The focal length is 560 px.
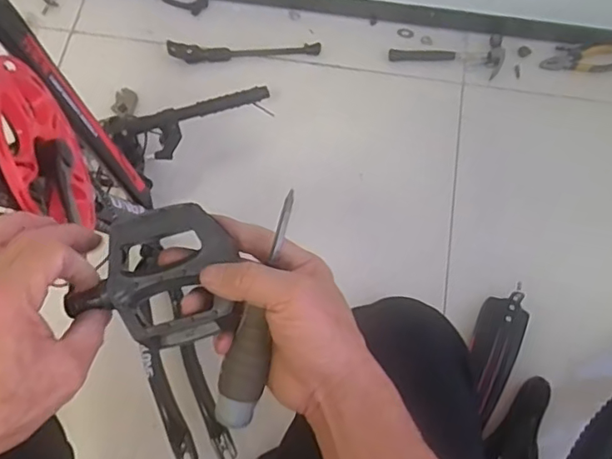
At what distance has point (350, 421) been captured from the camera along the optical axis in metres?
0.34

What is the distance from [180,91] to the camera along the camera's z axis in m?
1.07

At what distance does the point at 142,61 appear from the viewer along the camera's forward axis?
108.1cm

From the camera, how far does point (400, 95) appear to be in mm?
1024

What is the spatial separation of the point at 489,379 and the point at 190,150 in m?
0.66

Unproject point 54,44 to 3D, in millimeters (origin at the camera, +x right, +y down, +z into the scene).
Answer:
(-488, -360, 1115)

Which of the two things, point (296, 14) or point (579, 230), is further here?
point (296, 14)

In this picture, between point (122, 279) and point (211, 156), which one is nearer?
point (122, 279)

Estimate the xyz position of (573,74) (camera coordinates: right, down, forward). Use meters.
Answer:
(0.508, -0.295, 1.032)

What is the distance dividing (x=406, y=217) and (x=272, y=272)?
2.113ft

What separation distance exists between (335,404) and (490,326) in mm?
593

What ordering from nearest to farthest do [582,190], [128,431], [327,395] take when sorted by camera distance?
[327,395] → [128,431] → [582,190]

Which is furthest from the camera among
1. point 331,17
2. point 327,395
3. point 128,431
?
point 331,17

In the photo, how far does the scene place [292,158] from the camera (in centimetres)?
100.5

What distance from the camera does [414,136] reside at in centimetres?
99.5

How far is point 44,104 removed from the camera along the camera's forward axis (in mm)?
504

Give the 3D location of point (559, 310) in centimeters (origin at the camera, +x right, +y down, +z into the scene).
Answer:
(41.5, 13.2, 88.6)

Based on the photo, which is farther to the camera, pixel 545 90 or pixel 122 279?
pixel 545 90

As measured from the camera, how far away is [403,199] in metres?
0.97

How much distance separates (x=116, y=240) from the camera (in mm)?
380

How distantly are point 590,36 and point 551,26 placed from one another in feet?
0.24

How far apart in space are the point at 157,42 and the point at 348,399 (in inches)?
36.34

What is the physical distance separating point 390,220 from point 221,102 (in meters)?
0.35
